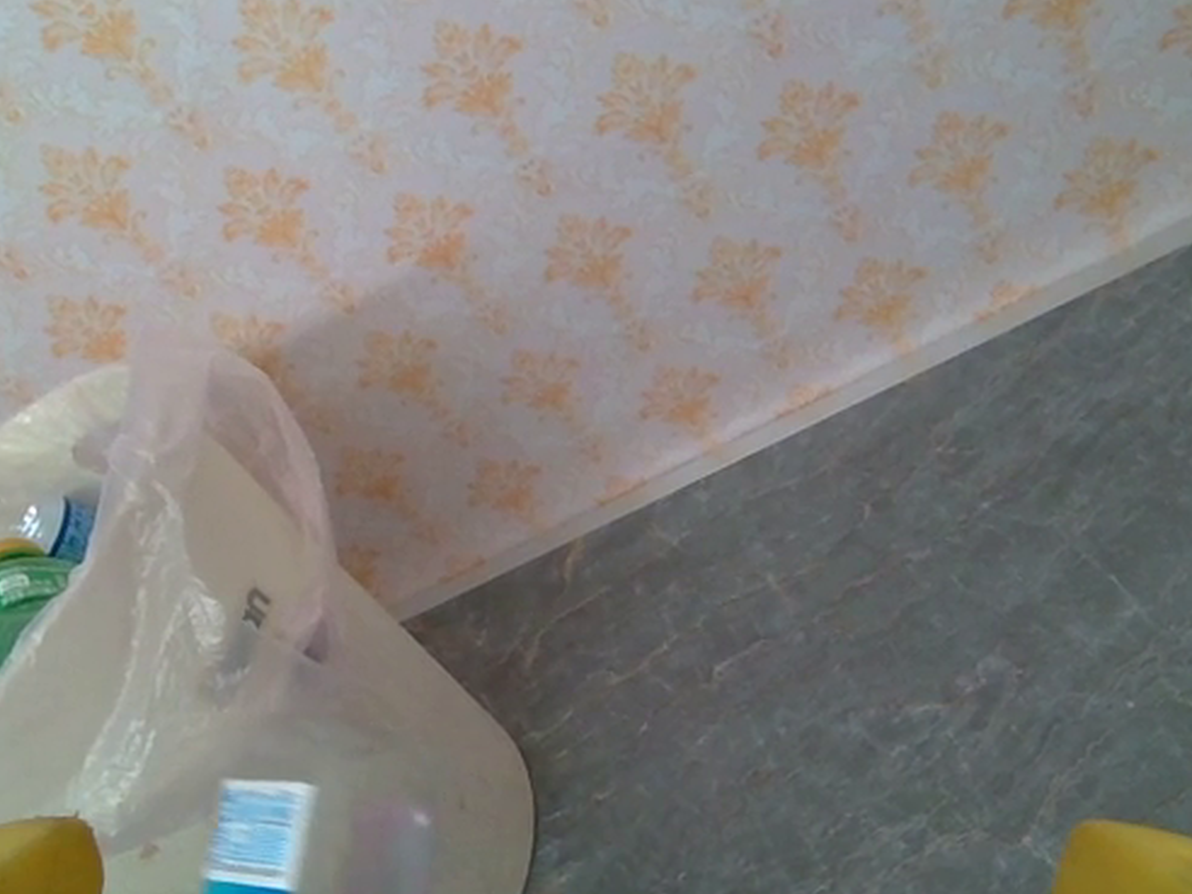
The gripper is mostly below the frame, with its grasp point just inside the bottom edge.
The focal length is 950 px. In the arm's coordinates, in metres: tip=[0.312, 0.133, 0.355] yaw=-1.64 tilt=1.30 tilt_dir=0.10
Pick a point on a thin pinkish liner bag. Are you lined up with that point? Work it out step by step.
Thin pinkish liner bag: at (204, 459)
Going straight down, the gripper lands: below the image
Offset right in the image: about -0.181 m
Offset up in the image: about 0.211 m
Image right, in the arm's axes = (cos(yaw), sin(yaw)) = (cos(-1.64), sin(-1.64)) = (-0.069, -0.998)
Image up, in the arm's axes = (-sin(yaw), cos(yaw)) = (0.998, -0.069)
Move = offset right * image right + offset up * image up = -0.181 * (-0.069, -0.998) + 0.211 * (0.998, -0.069) = (0.223, 0.166) m
Target = tip + move = (0.312, 0.133) + (0.223, 0.166) = (0.535, 0.299) m
Length of the move = sqrt(0.223^2 + 0.166^2) = 0.278 m
Lined up (within 0.02 m)? 0.278 >= 0.02, so no
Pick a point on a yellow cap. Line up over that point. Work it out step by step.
Yellow cap: at (8, 551)
Going straight down, the gripper lands: below the image
Offset right in the image: about -0.328 m
Offset up in the image: about 0.246 m
Image right, in the arm's axes = (cos(yaw), sin(yaw)) = (cos(-1.64), sin(-1.64)) = (-0.069, -0.998)
Image up, in the arm's axes = (-sin(yaw), cos(yaw)) = (0.998, -0.069)
Move = offset right * image right + offset up * image up = -0.328 * (-0.069, -0.998) + 0.246 * (0.998, -0.069) = (0.268, 0.310) m
Target = tip + move = (0.312, 0.133) + (0.268, 0.310) = (0.580, 0.443) m
Length of the move = sqrt(0.268^2 + 0.310^2) = 0.410 m
Already lined up (within 0.02 m)? 0.410 >= 0.02, so no
